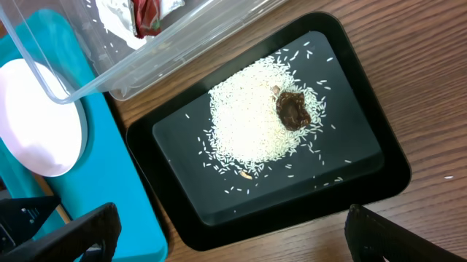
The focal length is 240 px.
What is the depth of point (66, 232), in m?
0.068
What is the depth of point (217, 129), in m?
0.299
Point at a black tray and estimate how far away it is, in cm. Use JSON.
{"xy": [217, 218], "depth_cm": 33.2}
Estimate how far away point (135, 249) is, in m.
0.394
